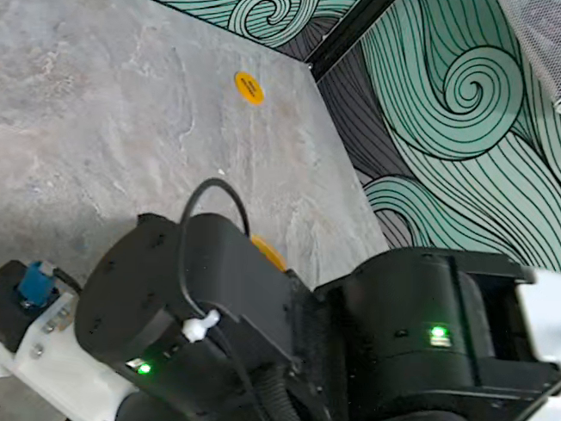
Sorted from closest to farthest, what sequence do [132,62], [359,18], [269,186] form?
[132,62] < [269,186] < [359,18]

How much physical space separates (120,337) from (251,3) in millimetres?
801

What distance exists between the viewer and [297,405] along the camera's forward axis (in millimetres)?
222

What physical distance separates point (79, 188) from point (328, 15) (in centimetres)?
61.5

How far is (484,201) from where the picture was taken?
0.912m

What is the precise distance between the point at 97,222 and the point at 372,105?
61.6cm

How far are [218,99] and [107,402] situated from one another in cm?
56.6

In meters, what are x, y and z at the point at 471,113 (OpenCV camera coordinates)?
(0.281, -0.125, 0.934)

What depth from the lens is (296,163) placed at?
33.35 inches

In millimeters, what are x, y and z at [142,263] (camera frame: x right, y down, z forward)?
(-55, 20, 223)

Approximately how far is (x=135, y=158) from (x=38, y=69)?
0.397 feet

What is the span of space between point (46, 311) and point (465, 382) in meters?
0.202

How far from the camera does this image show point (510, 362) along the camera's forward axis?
222 millimetres

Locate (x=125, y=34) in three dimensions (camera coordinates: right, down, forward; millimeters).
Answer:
(-189, -188, 726)

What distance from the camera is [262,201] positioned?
74.5 cm

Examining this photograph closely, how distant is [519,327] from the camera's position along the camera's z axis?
0.241 m

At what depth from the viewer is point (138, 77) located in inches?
27.52

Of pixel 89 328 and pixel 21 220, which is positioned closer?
pixel 89 328

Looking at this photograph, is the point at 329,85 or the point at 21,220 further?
the point at 329,85

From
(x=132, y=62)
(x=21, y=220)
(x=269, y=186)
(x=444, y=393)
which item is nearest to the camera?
(x=444, y=393)

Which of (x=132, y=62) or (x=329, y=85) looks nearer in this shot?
(x=132, y=62)

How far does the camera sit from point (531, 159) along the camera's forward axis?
878 mm

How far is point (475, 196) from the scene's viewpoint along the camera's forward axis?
921 mm
